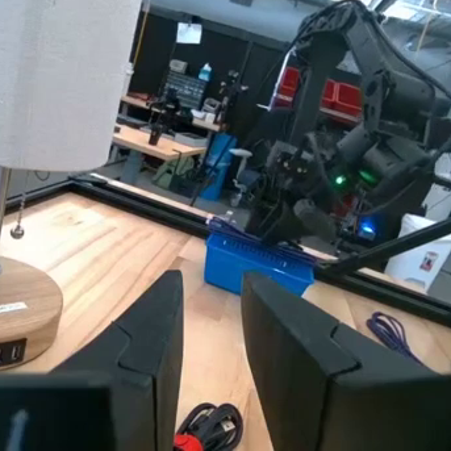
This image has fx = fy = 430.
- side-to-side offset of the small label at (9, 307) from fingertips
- Left 15.3 cm.
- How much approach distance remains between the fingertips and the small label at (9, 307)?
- 21.8 cm.
